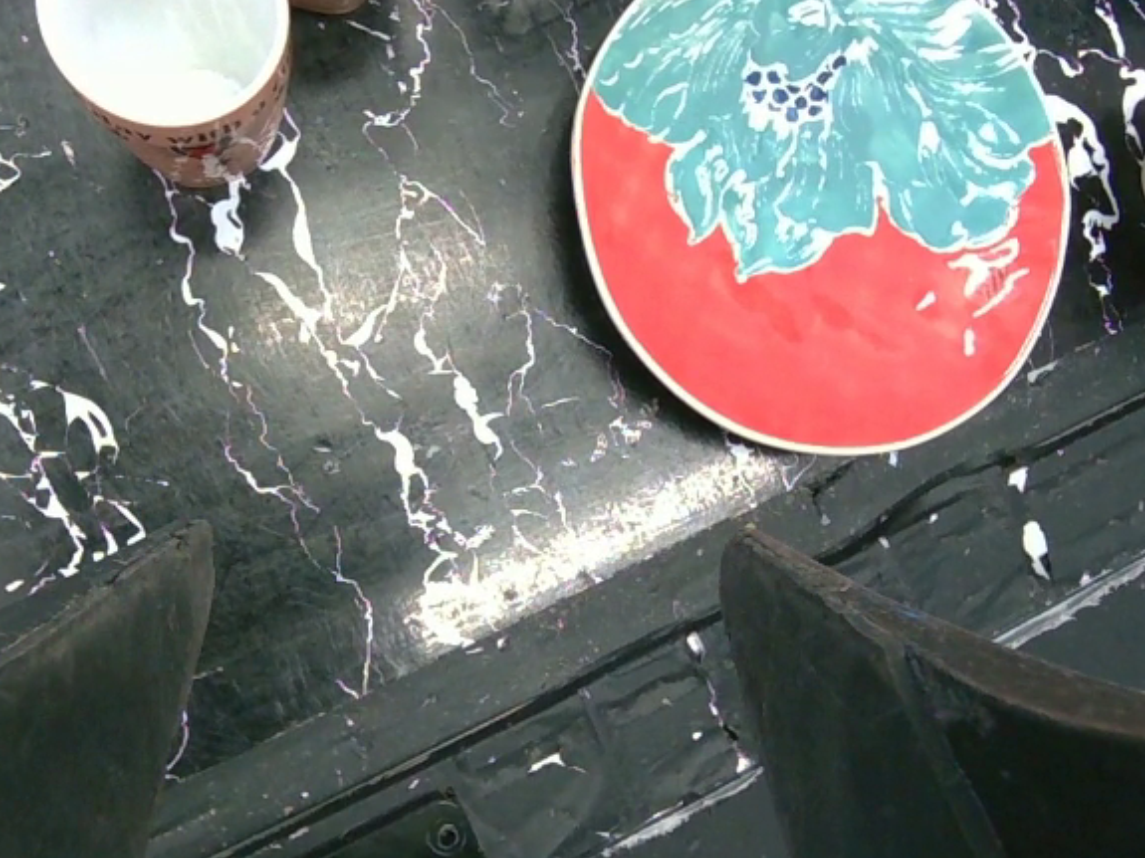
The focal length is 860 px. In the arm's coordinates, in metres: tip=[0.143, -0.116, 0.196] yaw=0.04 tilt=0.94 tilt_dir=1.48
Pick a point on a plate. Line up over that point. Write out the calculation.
Plate: at (823, 200)
Going straight down, the gripper lands at: (385, 511)
Gap right in the picture ≈ 0.181 m
Gap up in the picture ≈ 0.130 m
Picture right, in the arm's axes = (cos(yaw), sin(yaw)) = (cos(0.04), sin(0.04)) = (0.999, 0.040)
Picture up, in the arm's axes = (-sin(yaw), cos(yaw)) = (-0.040, 0.999)
Move = gap right * picture right + gap up * picture up = 0.181 * (0.999, 0.040) + 0.130 * (-0.040, 0.999) = (0.176, 0.137) m
Goal = tip + move = (0.143, -0.116) + (0.176, 0.137) = (0.319, 0.021) m
Length of the move = sqrt(0.176^2 + 0.137^2) = 0.223 m
Already lined up (within 0.02 m)? 0.223 >= 0.02, so no
